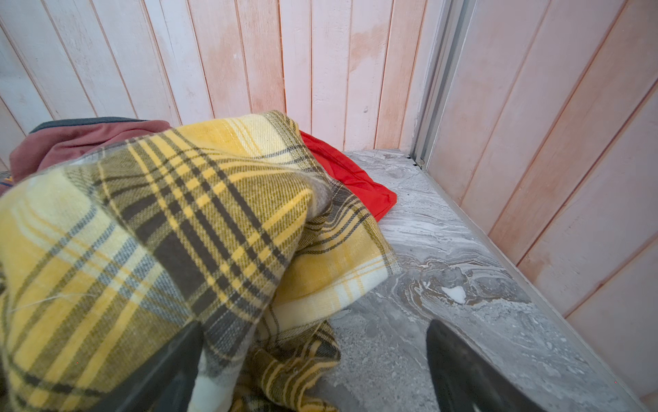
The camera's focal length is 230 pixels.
Q1. Do I correct left or right to get aligned with the cloth at pixel (378, 198)?
A. left
B. right
A1. B

Q2. How much must you move, and which ways, to put your fingers on the dusty-pink garment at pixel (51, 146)?
A. left 29.3cm, up 2.3cm, forward 19.8cm
B. right 29.3cm, up 2.3cm, forward 19.8cm
C. left 29.3cm, down 2.3cm, forward 19.8cm
D. right 29.3cm, down 2.3cm, forward 19.8cm
A2. A

Q3. how much further forward from the jaw tips to the cloth at pixel (378, 198)
A. 45.9cm
B. 100.2cm
C. 21.0cm
A3. C

